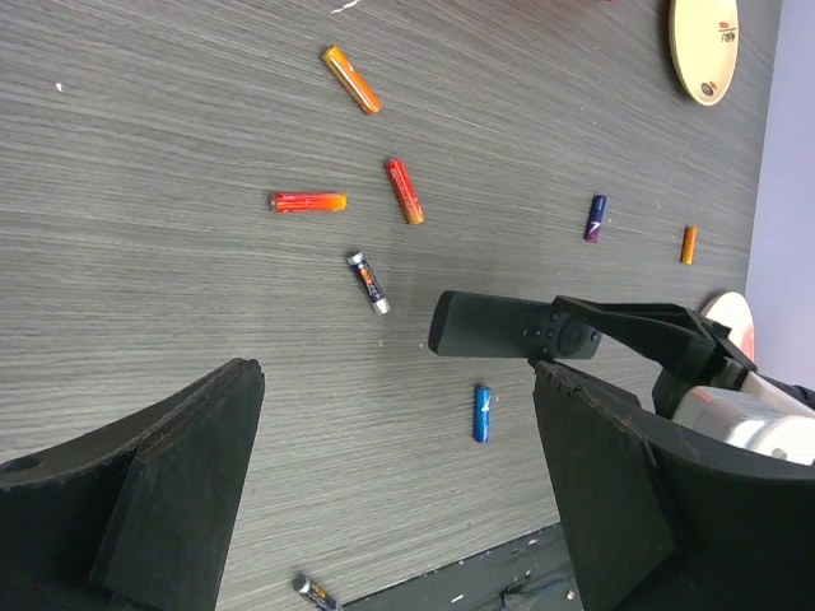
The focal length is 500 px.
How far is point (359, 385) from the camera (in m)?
0.32
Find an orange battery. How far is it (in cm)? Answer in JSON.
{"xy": [335, 57], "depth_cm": 27.6}
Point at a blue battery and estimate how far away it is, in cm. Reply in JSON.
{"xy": [481, 393], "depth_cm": 37.9}
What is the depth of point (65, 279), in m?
0.22
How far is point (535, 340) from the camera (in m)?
0.33
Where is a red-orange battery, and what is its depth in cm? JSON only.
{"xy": [284, 203], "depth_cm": 26.7}
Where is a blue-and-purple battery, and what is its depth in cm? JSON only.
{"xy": [599, 204], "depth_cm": 44.8}
